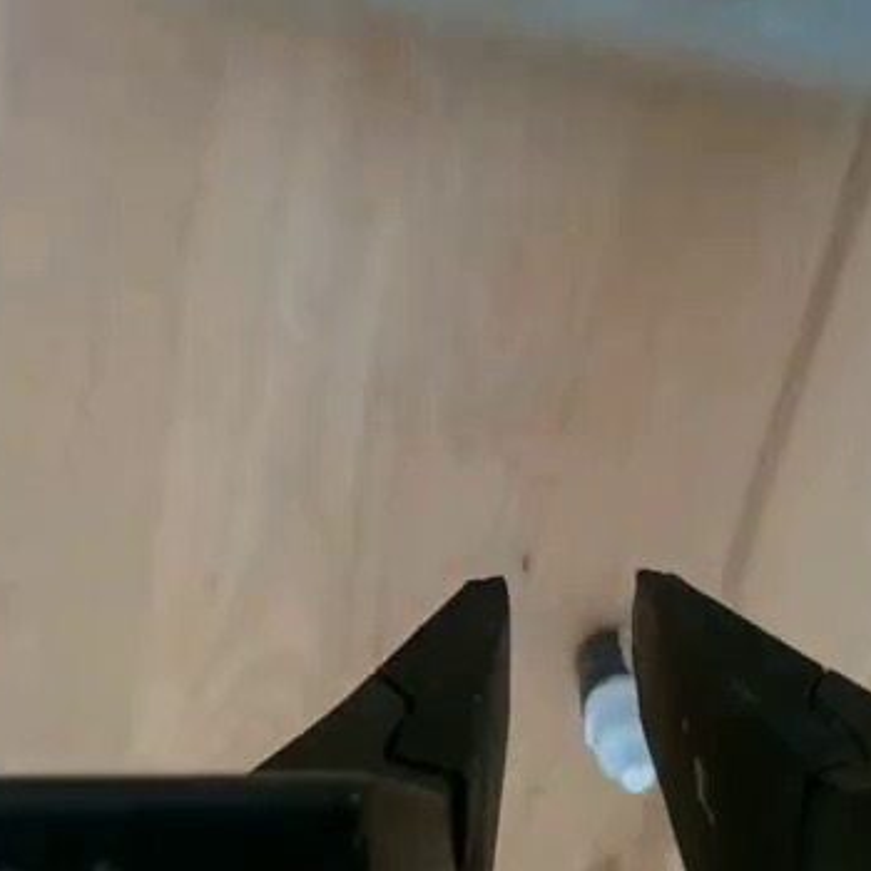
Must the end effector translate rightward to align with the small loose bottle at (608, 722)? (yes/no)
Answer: yes
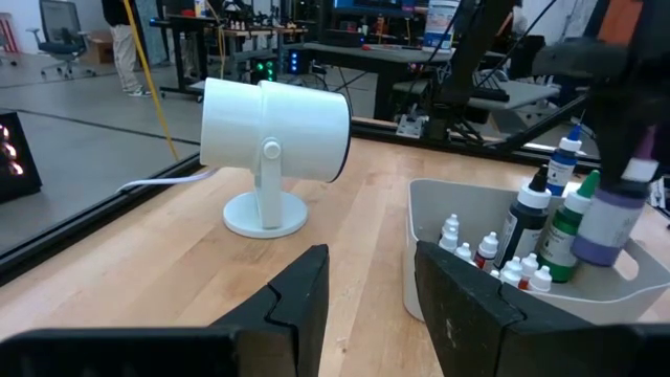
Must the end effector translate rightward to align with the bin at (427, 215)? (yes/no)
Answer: yes
